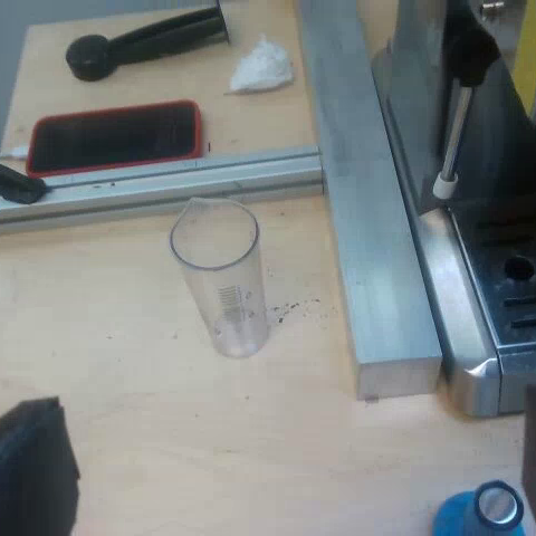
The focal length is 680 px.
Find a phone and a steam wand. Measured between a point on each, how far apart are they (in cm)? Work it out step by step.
Phone: at (116, 136), depth: about 59.2 cm
Steam wand: at (453, 123), depth: about 38.8 cm
Difference in the image plane: about 24.3 cm
Depth difference = 59.2 - 38.8 = 20.4 cm
Total distance = sqrt(difference in the image plane^2 + depth difference^2) = sqrt(24.3^2 + 20.4^2) = 31.7 cm
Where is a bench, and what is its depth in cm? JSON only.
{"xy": [133, 369], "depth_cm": 47.3}
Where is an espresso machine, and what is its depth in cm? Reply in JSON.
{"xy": [535, 279], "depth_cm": 42.1}
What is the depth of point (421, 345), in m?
0.408
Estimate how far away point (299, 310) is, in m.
0.489
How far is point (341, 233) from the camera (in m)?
0.462
